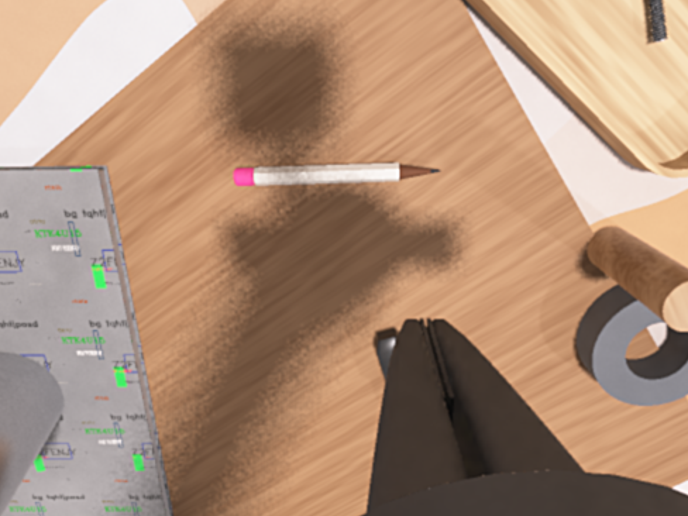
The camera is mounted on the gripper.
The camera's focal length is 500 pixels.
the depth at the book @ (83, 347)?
Close to 25.6 centimeters.
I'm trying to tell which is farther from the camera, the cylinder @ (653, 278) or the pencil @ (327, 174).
The pencil is farther.
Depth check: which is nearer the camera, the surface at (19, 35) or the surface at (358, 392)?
The surface at (19, 35), it seems.
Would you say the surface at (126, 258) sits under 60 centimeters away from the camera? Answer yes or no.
Yes.
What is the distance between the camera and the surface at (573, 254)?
Around 24.2 centimeters.
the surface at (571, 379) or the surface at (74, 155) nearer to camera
the surface at (74, 155)
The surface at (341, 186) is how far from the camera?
I'd estimate 23.3 centimeters.
